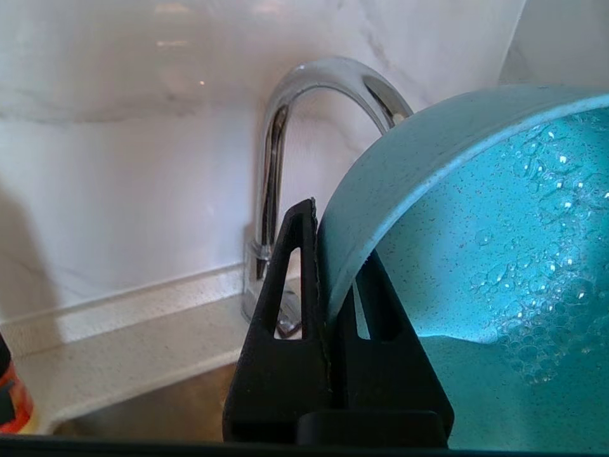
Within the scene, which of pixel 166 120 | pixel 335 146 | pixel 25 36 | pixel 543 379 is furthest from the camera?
pixel 335 146

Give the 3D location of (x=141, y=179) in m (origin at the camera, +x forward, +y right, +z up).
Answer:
(0.424, -0.172, 0.051)

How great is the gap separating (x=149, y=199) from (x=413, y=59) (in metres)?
0.364

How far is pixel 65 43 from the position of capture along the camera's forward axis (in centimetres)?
33.5

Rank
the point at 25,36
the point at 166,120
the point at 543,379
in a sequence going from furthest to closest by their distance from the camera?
the point at 166,120 > the point at 25,36 > the point at 543,379

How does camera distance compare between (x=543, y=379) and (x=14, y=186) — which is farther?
(x=14, y=186)

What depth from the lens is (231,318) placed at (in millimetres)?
511

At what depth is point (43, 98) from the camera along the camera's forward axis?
347 mm

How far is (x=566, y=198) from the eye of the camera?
0.139 metres

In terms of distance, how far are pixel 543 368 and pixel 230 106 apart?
0.377 meters

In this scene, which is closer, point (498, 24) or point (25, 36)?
point (25, 36)

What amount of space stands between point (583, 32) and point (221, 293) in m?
0.537

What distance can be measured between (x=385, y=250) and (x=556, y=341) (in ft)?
0.216

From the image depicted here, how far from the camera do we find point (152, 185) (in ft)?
1.420

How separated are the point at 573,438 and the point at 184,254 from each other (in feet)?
1.415

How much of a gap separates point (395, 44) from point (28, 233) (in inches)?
18.07

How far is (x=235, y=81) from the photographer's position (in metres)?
0.425

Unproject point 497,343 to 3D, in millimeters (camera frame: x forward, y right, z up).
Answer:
(157, 72, -43)

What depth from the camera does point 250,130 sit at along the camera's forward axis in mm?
458

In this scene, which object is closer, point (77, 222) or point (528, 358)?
point (528, 358)

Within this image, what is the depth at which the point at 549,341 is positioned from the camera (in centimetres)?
14.7

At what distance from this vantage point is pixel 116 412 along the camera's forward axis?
0.419 m

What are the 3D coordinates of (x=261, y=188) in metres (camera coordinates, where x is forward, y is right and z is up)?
(0.457, -0.049, 0.044)
